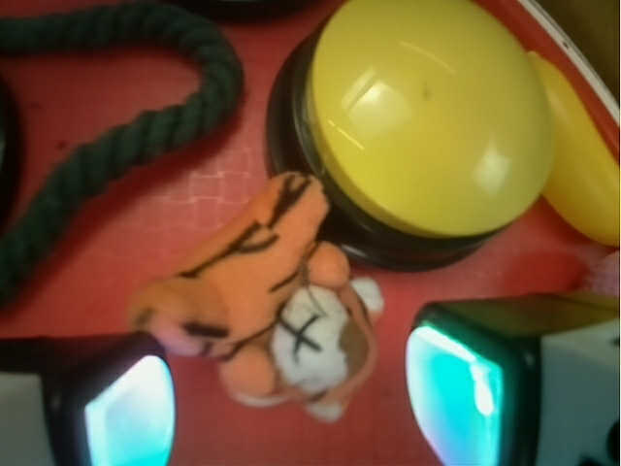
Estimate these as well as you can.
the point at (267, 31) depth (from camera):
11 centimetres.
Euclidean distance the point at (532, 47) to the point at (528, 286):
10 centimetres.
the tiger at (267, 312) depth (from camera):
7 centimetres.
